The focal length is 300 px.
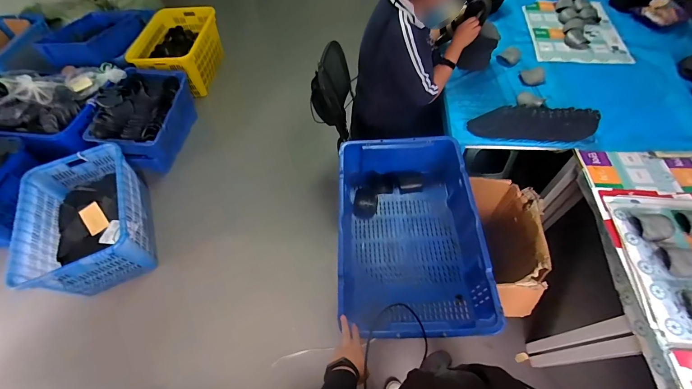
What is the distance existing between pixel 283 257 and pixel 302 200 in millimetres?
443

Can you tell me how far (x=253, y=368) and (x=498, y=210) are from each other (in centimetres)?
166.2

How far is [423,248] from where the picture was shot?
1.055m

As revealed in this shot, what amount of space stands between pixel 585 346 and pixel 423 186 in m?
0.846

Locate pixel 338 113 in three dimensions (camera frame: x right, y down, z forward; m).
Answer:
(-0.035, -0.385, 1.434)

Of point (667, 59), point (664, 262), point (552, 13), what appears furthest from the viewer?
point (552, 13)

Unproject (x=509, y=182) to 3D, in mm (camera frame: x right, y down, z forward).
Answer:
(657, -46, 1208)

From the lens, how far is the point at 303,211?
231.2 centimetres

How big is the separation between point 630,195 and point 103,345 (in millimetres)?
2451

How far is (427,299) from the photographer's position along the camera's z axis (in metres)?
0.958

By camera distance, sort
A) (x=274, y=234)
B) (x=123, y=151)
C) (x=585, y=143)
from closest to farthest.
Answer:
(x=585, y=143) → (x=123, y=151) → (x=274, y=234)

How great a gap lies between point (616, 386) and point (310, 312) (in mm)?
1600

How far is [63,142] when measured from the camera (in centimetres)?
190.7

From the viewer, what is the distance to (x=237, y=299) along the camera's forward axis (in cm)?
201.9

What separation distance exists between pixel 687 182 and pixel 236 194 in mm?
2317

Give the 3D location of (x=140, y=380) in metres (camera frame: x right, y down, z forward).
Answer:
(-1.078, 0.972, 1.579)

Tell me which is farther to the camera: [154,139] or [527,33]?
[154,139]

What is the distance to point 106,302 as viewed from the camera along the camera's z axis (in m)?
1.670

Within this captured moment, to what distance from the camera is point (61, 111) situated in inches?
75.23

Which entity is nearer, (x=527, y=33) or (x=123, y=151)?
(x=527, y=33)

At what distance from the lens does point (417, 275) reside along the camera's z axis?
39.37 inches

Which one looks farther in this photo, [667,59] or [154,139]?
[154,139]

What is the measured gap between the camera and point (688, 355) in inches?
28.57
